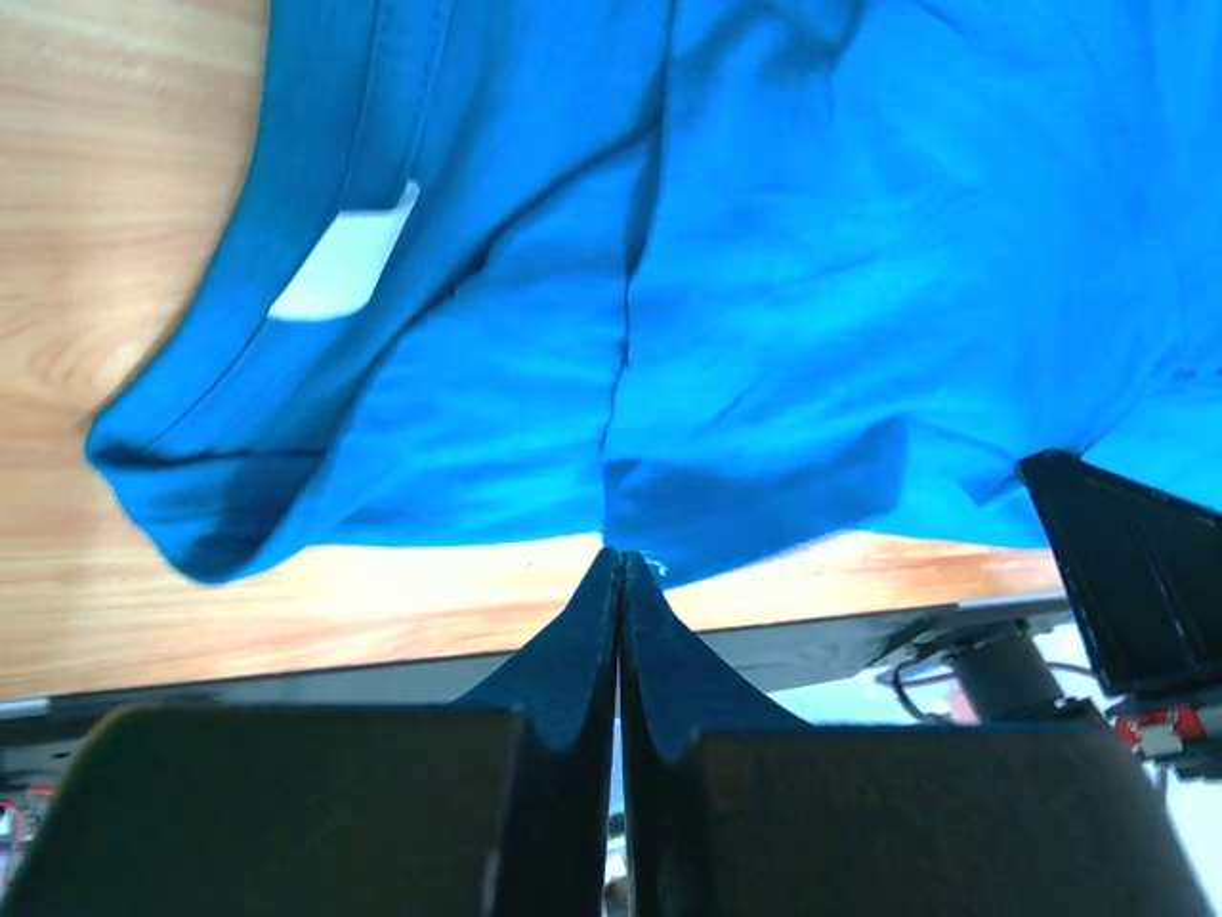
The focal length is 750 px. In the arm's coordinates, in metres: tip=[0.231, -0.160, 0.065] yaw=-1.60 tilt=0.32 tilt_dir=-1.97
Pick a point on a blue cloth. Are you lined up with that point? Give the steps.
Blue cloth: pixel (753, 277)
Spot straight below the gripper: (559, 391)
Offset right in the image: about 0.045 m
Offset up in the image: about 0.022 m
Image right, in the arm's axes = (cos(yaw), sin(yaw)) = (cos(-1.60), sin(-1.60)) = (-0.029, -1.000)
Image up, in the arm's axes = (-sin(yaw), cos(yaw)) = (1.000, -0.029)
Move = offset right * image right + offset up * image up = 0.045 * (-0.029, -1.000) + 0.022 * (1.000, -0.029) = (0.021, -0.046) m
Target = tip + move = (0.231, -0.160) + (0.021, -0.046) = (0.252, -0.206) m
Distance to move = sqrt(0.021^2 + (-0.046)^2) = 0.051 m
Lined up (within 0.02 m)? 0.051 >= 0.02, so no
